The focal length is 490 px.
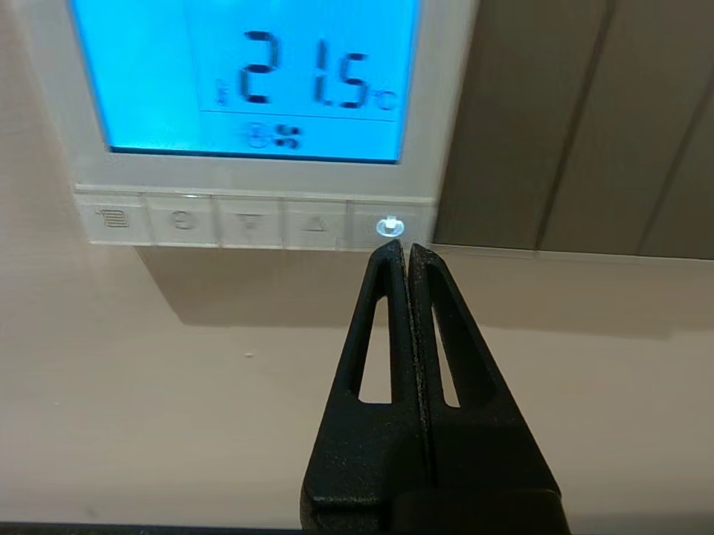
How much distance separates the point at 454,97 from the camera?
0.340ft

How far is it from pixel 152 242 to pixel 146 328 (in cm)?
5.3

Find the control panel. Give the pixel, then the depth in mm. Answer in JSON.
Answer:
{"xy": [240, 111], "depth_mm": 105}

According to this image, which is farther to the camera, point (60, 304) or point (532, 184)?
point (60, 304)

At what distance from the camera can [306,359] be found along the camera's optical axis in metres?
0.175

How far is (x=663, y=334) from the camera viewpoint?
0.173 metres

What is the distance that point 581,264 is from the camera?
152mm

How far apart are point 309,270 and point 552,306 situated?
8.3cm

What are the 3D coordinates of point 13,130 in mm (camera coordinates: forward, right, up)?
(121, -85, 34)

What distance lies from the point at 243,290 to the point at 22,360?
8.8 cm

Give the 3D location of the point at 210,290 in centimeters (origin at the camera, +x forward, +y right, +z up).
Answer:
(15.4, -4.7, -0.8)

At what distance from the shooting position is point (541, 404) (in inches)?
7.76

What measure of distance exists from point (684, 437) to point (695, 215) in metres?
0.144

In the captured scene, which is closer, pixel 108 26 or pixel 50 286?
pixel 108 26

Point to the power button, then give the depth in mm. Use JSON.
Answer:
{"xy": [389, 225], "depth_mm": 122}

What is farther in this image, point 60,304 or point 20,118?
point 60,304

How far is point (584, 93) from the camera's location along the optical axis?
107mm

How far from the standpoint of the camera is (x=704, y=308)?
16.7cm

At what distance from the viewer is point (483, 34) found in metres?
0.100
